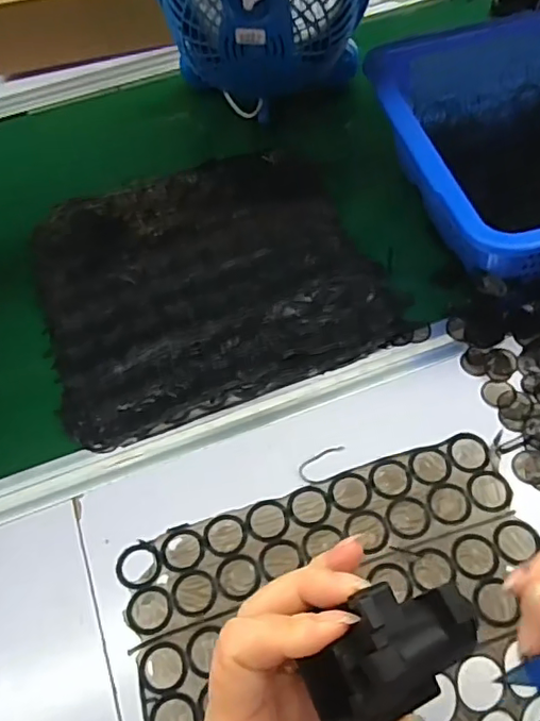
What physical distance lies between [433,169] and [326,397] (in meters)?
0.201

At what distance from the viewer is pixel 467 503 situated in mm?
453

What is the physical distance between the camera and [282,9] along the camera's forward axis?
611 millimetres

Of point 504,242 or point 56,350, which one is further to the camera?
point 56,350

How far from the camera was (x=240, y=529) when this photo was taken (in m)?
0.456

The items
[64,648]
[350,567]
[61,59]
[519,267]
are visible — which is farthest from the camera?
[61,59]

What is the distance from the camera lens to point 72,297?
59.7 centimetres

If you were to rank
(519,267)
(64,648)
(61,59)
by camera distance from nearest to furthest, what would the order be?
(64,648) < (519,267) < (61,59)

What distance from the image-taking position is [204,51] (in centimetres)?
66.8

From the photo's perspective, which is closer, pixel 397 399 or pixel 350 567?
pixel 350 567

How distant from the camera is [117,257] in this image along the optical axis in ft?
2.036

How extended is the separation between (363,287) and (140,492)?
27.7cm

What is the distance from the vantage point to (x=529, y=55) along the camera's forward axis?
0.633 metres

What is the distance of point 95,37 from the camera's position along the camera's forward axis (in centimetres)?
84.7

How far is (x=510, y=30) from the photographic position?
622 mm

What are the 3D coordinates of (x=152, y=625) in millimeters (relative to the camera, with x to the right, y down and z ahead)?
(-82, 186, 420)

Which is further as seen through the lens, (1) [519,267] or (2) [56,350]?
(2) [56,350]

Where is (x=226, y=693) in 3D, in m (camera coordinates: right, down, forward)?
(-0.016, 0.122, 0.219)

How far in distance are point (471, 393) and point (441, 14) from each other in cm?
63.2

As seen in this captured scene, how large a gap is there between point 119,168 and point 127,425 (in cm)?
41.1

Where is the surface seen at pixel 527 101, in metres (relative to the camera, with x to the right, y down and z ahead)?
(0.271, -0.272, 0.655)

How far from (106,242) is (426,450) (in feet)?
1.244

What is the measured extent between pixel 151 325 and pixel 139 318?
0.016 metres
